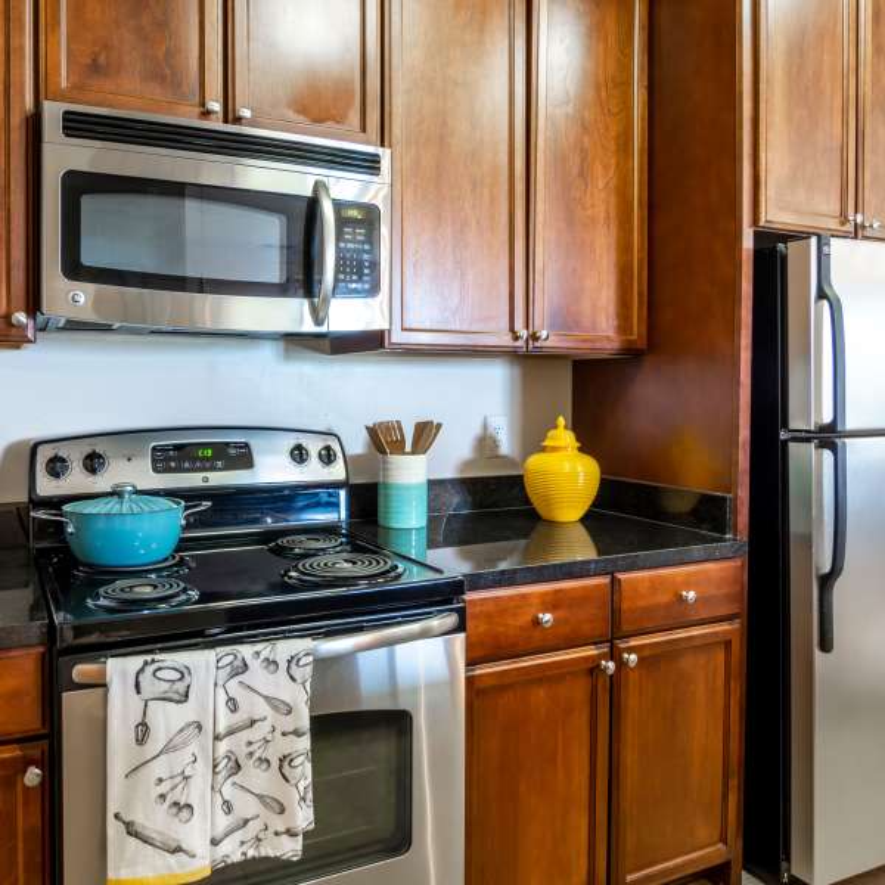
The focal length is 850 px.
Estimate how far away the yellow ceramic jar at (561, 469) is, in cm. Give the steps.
Opposite edges: (559, 415), (566, 523)
Physical size ≈ 29.1 cm
Apparent size = √((566 − 559)² + (523 − 415)²) = 108 px
Depth = focal length × physical size / apparent size = 850 × 29.1 / 108 = 229.0 cm
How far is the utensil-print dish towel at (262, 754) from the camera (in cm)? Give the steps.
Opposite edges: (261, 642), (261, 859)
Physical size ≈ 35.2 cm
Apparent size = 859 − 642 = 217 px
Depth = focal length × physical size / apparent size = 850 × 35.2 / 217 = 137.9 cm
